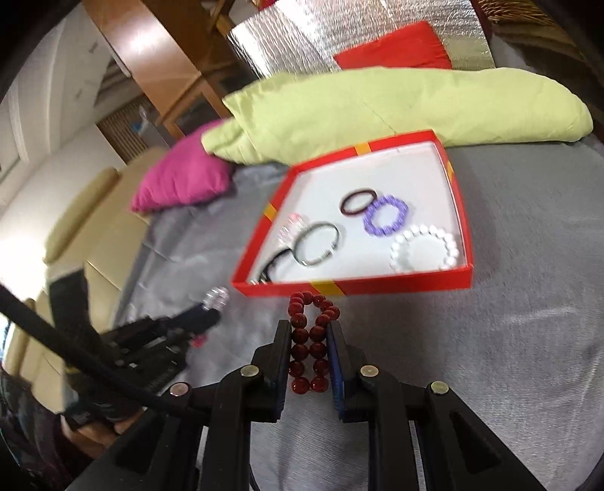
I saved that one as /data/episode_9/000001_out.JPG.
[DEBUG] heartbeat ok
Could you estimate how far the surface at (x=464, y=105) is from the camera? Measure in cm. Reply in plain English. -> From where the picture was taken, the surface at (x=464, y=105) is about 22.5 cm away.
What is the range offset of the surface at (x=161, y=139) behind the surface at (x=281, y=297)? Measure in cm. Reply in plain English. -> The depth of the surface at (x=161, y=139) exceeds that of the surface at (x=281, y=297) by 295.0 cm.
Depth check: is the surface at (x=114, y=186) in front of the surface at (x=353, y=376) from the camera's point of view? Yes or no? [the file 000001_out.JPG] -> no
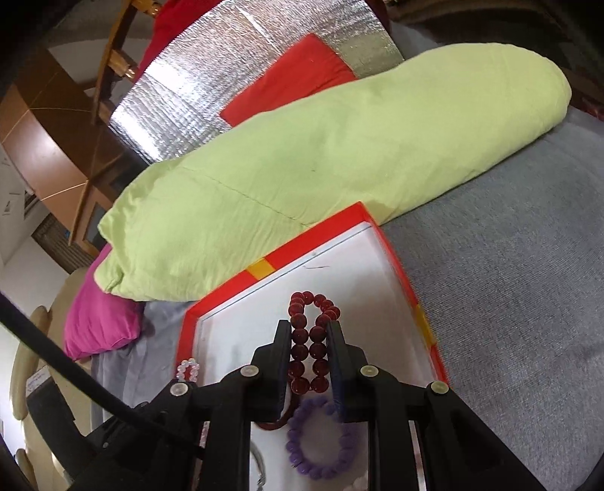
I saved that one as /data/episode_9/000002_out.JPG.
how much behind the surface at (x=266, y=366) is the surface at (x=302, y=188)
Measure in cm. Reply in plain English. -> The depth of the surface at (x=302, y=188) exceeds that of the surface at (x=266, y=366) by 13.3 cm.
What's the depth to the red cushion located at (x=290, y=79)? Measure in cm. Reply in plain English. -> The red cushion located at (x=290, y=79) lies at roughly 50.9 cm from the camera.
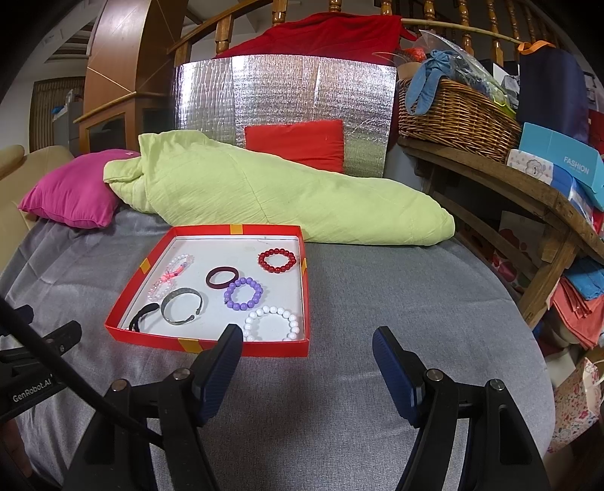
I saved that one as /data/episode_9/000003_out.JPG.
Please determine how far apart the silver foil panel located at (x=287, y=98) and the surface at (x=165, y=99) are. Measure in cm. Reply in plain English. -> Measured in 3D, the distance from the silver foil panel located at (x=287, y=98) to the surface at (x=165, y=99) is 59.2 cm.
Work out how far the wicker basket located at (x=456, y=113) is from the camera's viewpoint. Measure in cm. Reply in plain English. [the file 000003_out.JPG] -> Seen from the camera, the wicker basket located at (x=456, y=113) lies at a depth of 44.6 cm.
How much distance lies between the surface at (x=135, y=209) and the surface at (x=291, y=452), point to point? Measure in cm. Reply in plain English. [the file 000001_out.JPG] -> Between the surface at (x=135, y=209) and the surface at (x=291, y=452), the distance is 81.9 cm.
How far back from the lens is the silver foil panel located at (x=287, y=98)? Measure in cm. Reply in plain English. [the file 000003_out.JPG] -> The estimated depth of the silver foil panel located at (x=287, y=98) from the camera is 79.5 cm.
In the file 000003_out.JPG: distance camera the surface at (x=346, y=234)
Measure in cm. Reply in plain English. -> The distance between the lens and the surface at (x=346, y=234) is 44.3 cm.
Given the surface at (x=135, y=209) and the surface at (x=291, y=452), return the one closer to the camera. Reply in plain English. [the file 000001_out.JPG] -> Out of the surface at (x=135, y=209) and the surface at (x=291, y=452), closest to the camera is the surface at (x=291, y=452).
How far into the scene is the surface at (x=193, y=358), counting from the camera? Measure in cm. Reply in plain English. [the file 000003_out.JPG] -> Seen from the camera, the surface at (x=193, y=358) lies at a depth of 22.4 cm.
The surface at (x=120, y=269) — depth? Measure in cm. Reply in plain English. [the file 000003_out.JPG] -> The distance from the camera to the surface at (x=120, y=269) is 34.2 cm.
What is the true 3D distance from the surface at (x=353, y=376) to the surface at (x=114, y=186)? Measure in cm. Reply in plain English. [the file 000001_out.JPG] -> From the surface at (x=353, y=376) to the surface at (x=114, y=186) it is 112.5 cm.
